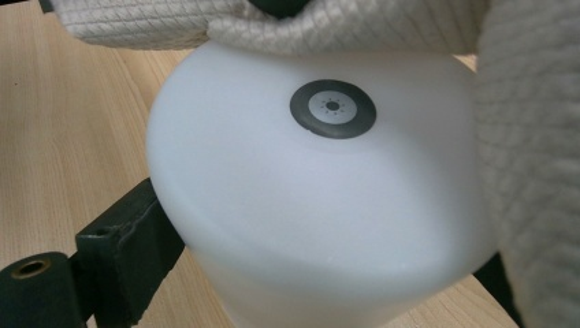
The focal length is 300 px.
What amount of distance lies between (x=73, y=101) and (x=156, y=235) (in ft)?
0.750

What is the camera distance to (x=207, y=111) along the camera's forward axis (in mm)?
64

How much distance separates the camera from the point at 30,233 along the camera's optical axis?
0.169 m

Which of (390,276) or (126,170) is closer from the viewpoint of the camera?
(390,276)

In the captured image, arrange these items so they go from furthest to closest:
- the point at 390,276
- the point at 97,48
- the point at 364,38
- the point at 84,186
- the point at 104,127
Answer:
the point at 97,48 > the point at 104,127 > the point at 84,186 > the point at 364,38 > the point at 390,276

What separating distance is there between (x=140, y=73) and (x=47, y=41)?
4.40 inches

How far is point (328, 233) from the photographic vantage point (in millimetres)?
46

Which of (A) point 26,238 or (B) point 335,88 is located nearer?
(B) point 335,88

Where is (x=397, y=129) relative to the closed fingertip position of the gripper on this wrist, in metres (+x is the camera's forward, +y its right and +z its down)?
(-0.052, 0.013, -0.015)

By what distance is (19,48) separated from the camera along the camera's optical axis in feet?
0.902

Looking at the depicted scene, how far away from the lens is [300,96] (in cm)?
6.6

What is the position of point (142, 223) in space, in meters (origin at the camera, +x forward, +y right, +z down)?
(0.062, -0.031, 0.012)

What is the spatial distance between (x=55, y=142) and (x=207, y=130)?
21.1 centimetres

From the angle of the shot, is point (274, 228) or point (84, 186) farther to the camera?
point (84, 186)

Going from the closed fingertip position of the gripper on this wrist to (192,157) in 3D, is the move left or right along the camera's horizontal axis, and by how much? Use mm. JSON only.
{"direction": "left", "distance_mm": 27}

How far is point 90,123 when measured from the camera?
0.221 meters

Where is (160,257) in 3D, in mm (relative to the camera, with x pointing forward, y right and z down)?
(70, -30, 22)

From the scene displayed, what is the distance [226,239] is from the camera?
0.154 feet

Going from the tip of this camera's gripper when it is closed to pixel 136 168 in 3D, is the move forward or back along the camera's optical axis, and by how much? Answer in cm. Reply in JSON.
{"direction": "forward", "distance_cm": 8.5}

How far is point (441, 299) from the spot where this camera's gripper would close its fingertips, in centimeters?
10.3

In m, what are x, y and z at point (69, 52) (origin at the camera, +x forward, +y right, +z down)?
(0.274, -0.204, -0.105)

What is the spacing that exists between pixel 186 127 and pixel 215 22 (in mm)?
40

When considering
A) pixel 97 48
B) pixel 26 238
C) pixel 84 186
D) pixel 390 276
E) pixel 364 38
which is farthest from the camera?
pixel 97 48

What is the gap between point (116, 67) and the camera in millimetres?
262

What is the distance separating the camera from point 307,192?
2.01 inches

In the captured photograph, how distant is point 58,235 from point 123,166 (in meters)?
0.054

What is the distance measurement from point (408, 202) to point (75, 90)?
282 mm
